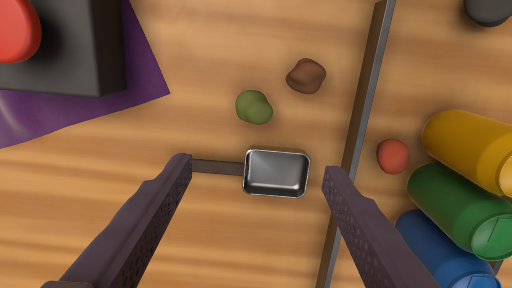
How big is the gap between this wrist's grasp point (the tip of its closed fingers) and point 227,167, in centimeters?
13.7

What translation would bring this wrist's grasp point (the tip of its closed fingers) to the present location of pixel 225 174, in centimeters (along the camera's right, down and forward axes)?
(-3.6, 1.7, 13.6)

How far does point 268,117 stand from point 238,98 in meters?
0.035

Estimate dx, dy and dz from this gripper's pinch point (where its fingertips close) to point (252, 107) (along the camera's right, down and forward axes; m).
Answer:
(-0.005, -0.053, 0.096)

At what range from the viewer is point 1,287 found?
38.2 centimetres

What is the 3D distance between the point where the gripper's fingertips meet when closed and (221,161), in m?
0.138

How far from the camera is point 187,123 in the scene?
30.0 centimetres

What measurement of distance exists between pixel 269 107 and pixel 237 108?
3.2cm

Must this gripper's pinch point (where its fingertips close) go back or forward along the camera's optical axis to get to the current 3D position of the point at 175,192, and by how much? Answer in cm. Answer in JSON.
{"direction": "back", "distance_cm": 3.5}

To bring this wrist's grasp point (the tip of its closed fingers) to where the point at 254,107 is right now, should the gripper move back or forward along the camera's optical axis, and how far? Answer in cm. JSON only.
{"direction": "forward", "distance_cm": 9.6}

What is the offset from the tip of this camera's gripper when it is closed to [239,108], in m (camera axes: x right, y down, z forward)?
(-0.018, -0.053, 0.103)

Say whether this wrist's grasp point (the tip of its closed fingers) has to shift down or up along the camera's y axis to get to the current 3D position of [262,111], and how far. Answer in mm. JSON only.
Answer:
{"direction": "up", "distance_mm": 49}

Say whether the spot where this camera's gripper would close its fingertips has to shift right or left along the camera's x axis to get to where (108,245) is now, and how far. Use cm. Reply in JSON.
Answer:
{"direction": "left", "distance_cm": 4.8}

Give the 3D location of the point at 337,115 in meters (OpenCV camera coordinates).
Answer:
(0.089, -0.031, 0.295)

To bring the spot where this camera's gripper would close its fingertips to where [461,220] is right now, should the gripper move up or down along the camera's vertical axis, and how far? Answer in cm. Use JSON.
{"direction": "down", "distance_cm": 4.8}

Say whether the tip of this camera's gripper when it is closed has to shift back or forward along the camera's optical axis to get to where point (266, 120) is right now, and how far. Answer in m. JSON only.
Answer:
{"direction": "forward", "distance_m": 0.106}

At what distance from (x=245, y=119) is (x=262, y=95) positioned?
0.098ft

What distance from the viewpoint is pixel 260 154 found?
1.013ft

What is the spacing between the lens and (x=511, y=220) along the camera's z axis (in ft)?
0.714

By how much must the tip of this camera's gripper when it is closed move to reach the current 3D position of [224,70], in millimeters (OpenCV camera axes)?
(-34, -93, 113)
